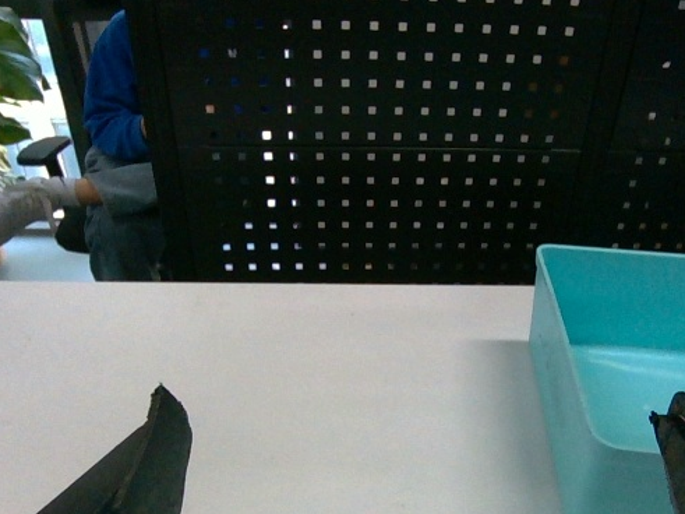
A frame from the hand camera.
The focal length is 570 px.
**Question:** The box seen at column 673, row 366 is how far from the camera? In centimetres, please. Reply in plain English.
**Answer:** 48.5 cm.

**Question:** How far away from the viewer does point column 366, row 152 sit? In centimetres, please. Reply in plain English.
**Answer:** 81.8 cm or so.

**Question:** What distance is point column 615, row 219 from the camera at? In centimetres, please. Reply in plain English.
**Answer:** The depth is 86.1 cm.

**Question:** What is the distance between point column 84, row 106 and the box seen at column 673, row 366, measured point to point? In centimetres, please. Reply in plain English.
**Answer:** roughly 112.8 cm

